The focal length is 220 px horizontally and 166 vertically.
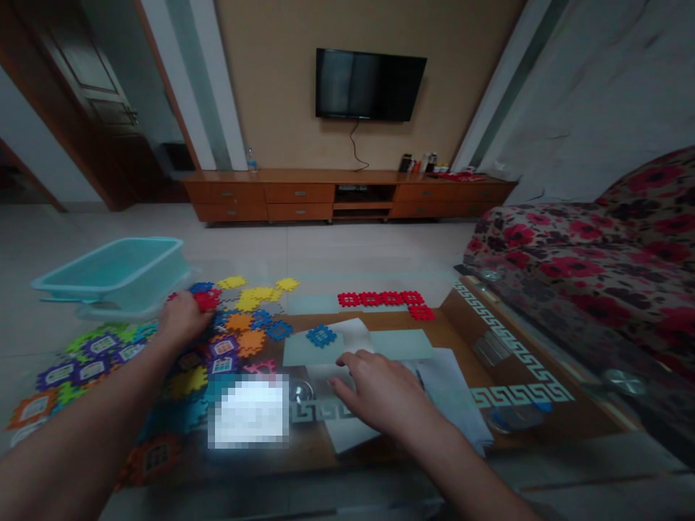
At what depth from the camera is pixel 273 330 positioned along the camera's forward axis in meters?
0.476

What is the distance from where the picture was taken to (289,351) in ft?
1.446

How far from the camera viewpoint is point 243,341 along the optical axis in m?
0.438

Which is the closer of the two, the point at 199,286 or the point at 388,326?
the point at 199,286

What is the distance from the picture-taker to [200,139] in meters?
1.523

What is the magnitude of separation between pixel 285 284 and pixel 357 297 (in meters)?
0.200

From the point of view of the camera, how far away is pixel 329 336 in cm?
47.4

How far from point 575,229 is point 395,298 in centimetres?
106.1

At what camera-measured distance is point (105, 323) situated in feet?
1.497

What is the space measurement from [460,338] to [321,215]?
1.393 metres

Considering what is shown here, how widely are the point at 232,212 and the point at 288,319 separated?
1548 millimetres

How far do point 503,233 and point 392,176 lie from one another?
139.4 cm

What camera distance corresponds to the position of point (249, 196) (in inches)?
63.75

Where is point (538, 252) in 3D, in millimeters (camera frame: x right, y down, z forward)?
(790, -42, 999)

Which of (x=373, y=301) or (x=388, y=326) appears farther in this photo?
(x=388, y=326)

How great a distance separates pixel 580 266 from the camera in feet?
2.881

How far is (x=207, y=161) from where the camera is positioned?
5.438 ft

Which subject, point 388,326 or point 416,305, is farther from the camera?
point 388,326

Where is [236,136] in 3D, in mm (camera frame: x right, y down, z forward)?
(-800, -1185, 1550)

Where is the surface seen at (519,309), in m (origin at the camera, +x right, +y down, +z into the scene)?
(0.791, 0.296, 1.103)

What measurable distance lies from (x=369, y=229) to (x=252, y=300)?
5.086ft
